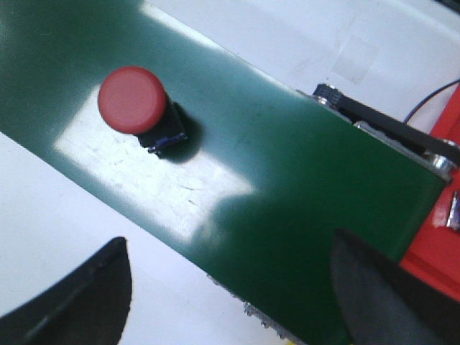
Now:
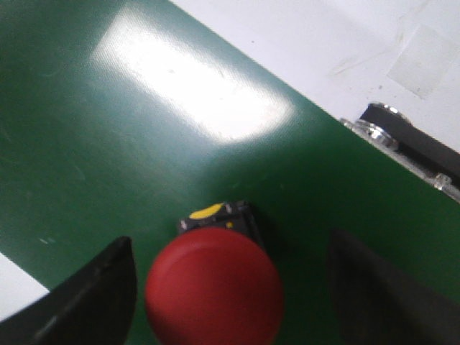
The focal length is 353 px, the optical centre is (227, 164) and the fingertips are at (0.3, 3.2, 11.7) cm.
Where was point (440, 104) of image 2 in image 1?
[369, 87]
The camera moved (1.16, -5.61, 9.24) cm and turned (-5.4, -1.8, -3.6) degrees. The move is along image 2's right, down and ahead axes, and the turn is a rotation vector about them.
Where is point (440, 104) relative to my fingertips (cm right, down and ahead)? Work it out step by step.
In image 1: (369, 87)
Lens distortion: small
Without the rotation = (369, 87) rotated by (5.4, 1.8, 3.6) degrees = (392, 60)
Shift in x = 392 - 440 = -48 px
Pixels from centre = 392 - 227 = 165 px
Depth = (focal length · move right - pixels from centre · move ahead) / shift = (353 · 1.16 - 165 · 9.24) / (-48) = (409.48 - 1524.6) / (-48) = -1115.12 / (-48) = 23.2 cm
Right of the camera = (x - centre x) · depth / focal length = (440 - 227) · 23.2 / 353 = 14.0 cm
Down from the camera = (y - centre y) · depth / focal length = (104 - 164) · 23.2 / 353 = -3.9 cm
From the fingertips = (right, down, depth) - fingertips = (14.0, -3.9, 23.2) - (0.3, 3.2, 11.7) = (13.7, -7.1, 11.5) cm
Between the fingers? no
